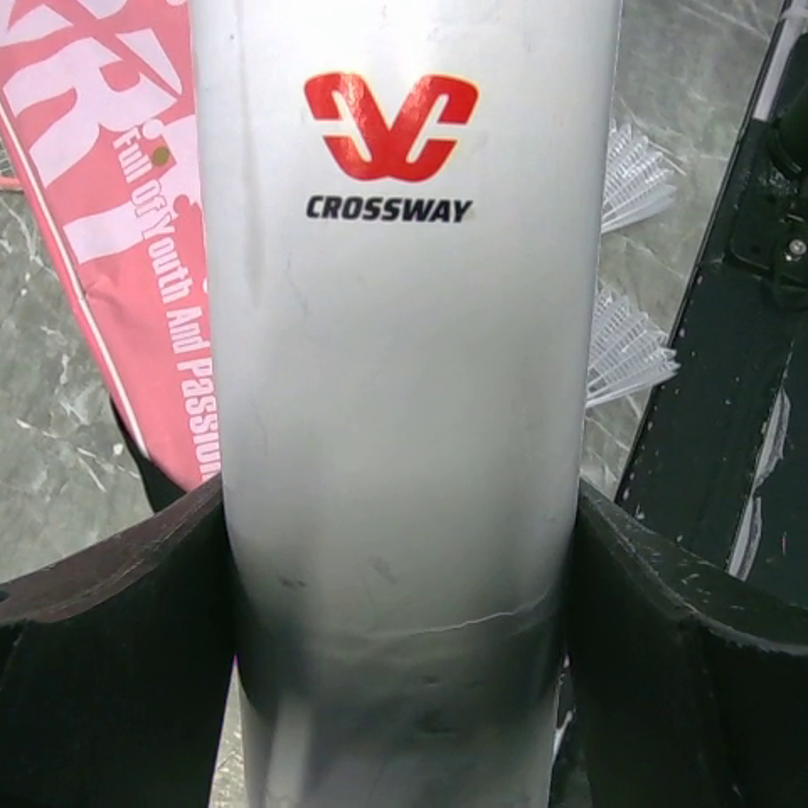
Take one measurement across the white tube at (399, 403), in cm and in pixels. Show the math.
True span ≈ 5.5 cm
Edges: (219, 403), (584, 403)
Apparent span = 584 − 219 = 365 px
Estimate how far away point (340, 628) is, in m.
0.097
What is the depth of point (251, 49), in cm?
7.7
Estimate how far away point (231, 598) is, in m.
0.117
